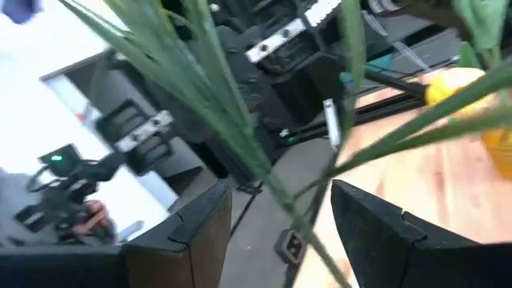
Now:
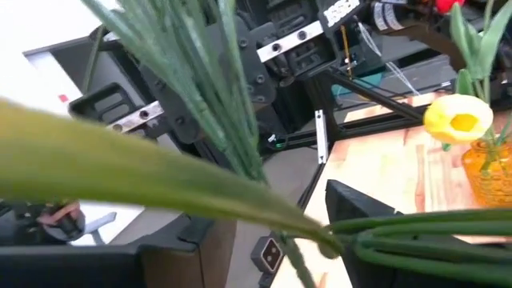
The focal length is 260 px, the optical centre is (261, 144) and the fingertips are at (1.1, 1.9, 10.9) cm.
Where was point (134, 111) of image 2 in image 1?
[147, 121]
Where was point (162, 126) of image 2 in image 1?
[173, 131]
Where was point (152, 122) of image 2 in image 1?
[165, 129]
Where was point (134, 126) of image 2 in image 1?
[149, 134]
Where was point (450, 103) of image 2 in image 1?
[449, 78]
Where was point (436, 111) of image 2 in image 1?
[437, 88]
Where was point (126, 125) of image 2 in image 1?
[141, 134]
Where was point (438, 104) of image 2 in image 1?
[438, 80]
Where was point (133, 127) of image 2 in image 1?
[148, 135]
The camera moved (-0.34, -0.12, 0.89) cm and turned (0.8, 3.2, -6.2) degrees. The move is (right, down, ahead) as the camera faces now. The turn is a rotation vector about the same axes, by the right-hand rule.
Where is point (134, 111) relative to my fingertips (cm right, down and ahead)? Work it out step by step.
Same point in image 1: (147, 121)
Lens distortion: small
Corrected for the turn = (147, 121) rotated by (-0.8, -3.2, 6.2) degrees = (133, 111)
Parallax in x = 133 − 134 = -1 px, too small to triangulate
Depth ≈ 18.2 cm
Right of the camera = (x − centre x) × depth / focal length = (134 − 261) × 18.2 / 260 = -8.9 cm
Down from the camera = (y − centre y) × depth / focal length = (111 − 144) × 18.2 / 260 = -2.3 cm
Offset = (right, down, depth) − fingertips = (-8.9, -2.3, 18.2) − (1.1, 1.9, 10.9) = (-10.0, -4.2, 7.3) cm
Is that point where the fingertips would close? no
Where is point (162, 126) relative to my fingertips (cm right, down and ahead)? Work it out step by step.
Same point in image 1: (173, 131)
Lens distortion: small
Corrected for the turn = (173, 131) rotated by (-0.8, -3.2, 6.2) degrees = (158, 124)
Parallax in x = 158 − 162 = -4 px, too small to triangulate
Depth ≈ 17.9 cm
Right of the camera = (x − centre x) × depth / focal length = (162 − 261) × 17.9 / 260 = -6.8 cm
Down from the camera = (y − centre y) × depth / focal length = (126 − 144) × 17.9 / 260 = -1.2 cm
Offset = (right, down, depth) − fingertips = (-6.8, -1.2, 17.9) − (1.1, 1.9, 10.9) = (-7.9, -3.1, 7.0) cm
Is that point where the fingertips would close? no
